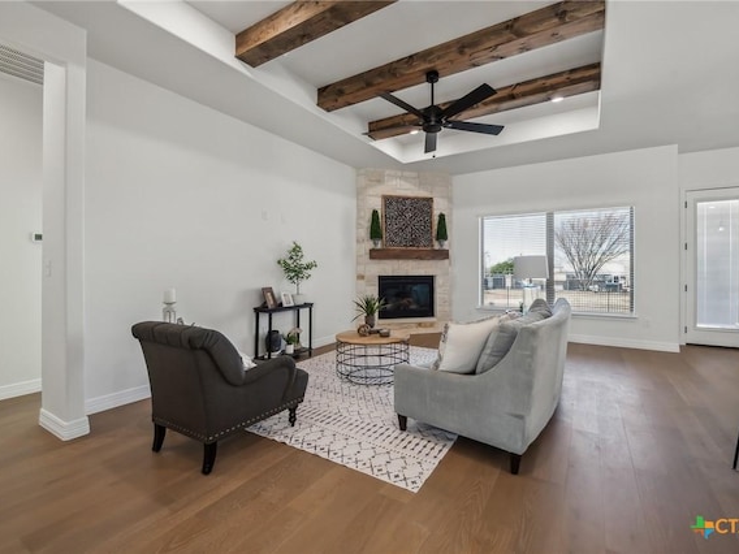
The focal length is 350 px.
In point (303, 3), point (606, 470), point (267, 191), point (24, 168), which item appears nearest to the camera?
point (606, 470)

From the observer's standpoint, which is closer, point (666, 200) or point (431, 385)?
point (431, 385)

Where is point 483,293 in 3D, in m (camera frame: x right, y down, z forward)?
(2.15, 0.31, 6.45)

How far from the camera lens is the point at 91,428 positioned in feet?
9.30

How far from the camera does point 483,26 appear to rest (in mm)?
3004

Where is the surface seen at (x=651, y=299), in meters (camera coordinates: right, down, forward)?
(4.20, 0.34, 5.00)

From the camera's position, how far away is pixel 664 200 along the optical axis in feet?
16.0

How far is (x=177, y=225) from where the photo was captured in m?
3.75

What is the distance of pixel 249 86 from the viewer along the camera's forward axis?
357cm

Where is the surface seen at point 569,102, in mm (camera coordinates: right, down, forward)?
(2563, -2237, 4352)

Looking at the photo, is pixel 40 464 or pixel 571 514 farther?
pixel 40 464

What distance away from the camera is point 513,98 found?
3.99 metres

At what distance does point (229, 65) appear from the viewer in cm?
322

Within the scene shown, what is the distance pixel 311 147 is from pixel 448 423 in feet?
14.3

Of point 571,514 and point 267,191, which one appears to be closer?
point 571,514

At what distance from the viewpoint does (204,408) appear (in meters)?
2.14

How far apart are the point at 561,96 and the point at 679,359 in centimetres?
374

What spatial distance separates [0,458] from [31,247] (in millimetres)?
2129

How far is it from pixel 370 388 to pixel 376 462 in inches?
54.1

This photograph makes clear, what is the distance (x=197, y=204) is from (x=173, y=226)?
0.38 meters

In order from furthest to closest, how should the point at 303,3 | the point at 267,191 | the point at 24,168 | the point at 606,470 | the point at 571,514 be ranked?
the point at 267,191 > the point at 24,168 > the point at 303,3 > the point at 606,470 > the point at 571,514

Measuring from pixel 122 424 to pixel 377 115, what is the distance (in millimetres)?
4523

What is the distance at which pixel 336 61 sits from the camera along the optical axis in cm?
366
